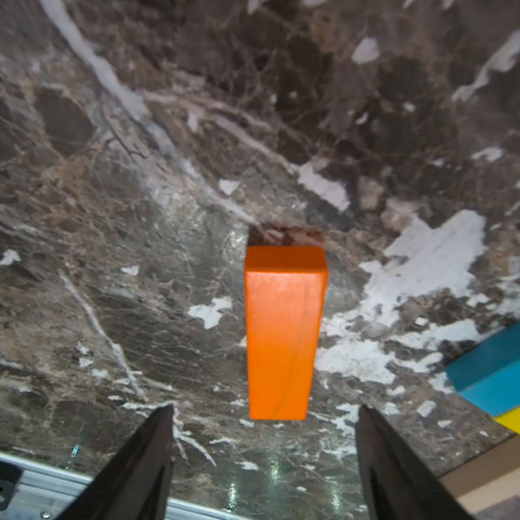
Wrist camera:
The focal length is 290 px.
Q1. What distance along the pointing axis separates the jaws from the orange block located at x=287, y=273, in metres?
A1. 0.025 m.

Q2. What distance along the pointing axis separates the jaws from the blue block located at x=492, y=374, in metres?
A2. 0.028 m.

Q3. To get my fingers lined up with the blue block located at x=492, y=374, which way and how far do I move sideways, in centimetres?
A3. 9.8 cm to the right to line up with the blue block located at x=492, y=374.

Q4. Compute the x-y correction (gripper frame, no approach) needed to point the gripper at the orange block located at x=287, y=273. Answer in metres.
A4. The in-plane displacement from the gripper axis to the orange block located at x=287, y=273 amounts to 0.008 m to the right and 0.039 m up.

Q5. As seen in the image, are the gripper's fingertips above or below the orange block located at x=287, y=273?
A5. In the image, the gripper's fingertips are below the orange block located at x=287, y=273.

